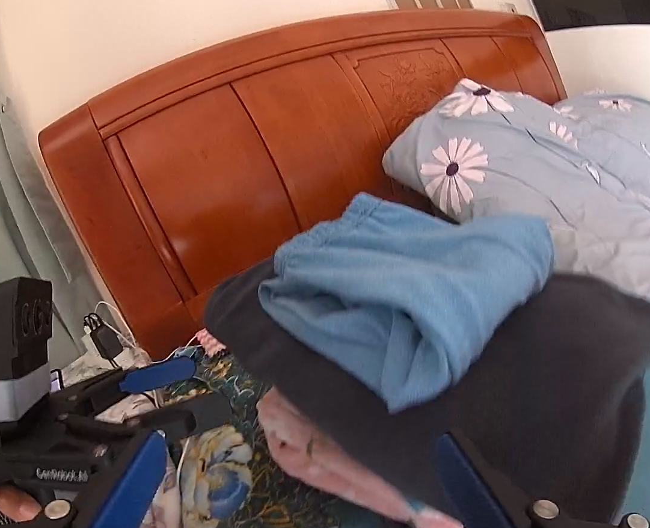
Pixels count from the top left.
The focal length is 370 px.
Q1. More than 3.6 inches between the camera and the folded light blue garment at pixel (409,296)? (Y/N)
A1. Y

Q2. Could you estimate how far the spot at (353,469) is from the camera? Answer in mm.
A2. 266 millimeters

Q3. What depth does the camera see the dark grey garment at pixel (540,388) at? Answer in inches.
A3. 5.8 inches

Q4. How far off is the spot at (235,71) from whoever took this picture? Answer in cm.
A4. 71.0 centimeters

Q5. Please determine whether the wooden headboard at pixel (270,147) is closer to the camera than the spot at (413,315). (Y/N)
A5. N

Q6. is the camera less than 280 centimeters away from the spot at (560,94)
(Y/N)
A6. Y

